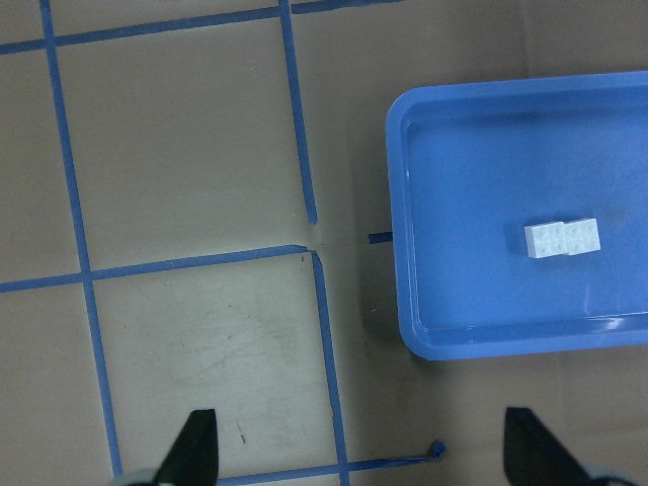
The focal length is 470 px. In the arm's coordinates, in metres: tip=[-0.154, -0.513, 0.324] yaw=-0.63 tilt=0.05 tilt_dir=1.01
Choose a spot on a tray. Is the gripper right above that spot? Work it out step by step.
Tray: pixel (491, 159)
Spot straight below the gripper: (340, 280)
Error right in the picture ≈ 0.157 m
Error up in the picture ≈ 0.123 m
Picture right, in the arm's axes = (cos(yaw), sin(yaw)) = (cos(-0.63), sin(-0.63)) = (0.808, -0.589)
Picture up, in the arm's axes = (-sin(yaw), cos(yaw)) = (0.589, 0.808)
Move = error right × picture right + error up × picture up = 0.157 × (0.808, -0.589) + 0.123 × (0.589, 0.808) = (0.199, 0.007) m
Goal = tip + move = (-0.154, -0.513) + (0.199, 0.007) = (0.045, -0.506) m
Distance to move = √(0.199² + 0.007²) = 0.199 m
Lined up (within 0.02 m)? 0.199 ≥ 0.02, so no
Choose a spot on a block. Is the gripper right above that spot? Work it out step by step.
Block: pixel (545, 238)
Spot straight below the gripper: (340, 280)
Error right in the picture ≈ 0.204 m
Error up in the picture ≈ 0.042 m
Picture right, in the arm's axes = (cos(yaw), sin(yaw)) = (cos(-0.63), sin(-0.63)) = (0.808, -0.589)
Picture up, in the arm's axes = (-sin(yaw), cos(yaw)) = (0.589, 0.808)
Move = error right × picture right + error up × picture up = 0.204 × (0.808, -0.589) + 0.042 × (0.589, 0.808) = (0.190, -0.086) m
Goal = tip + move = (-0.154, -0.513) + (0.190, -0.086) = (0.036, -0.599) m
Distance to move = √(0.190² + (-0.086)²) = 0.209 m
Lined up (within 0.02 m)? 0.209 ≥ 0.02, so no
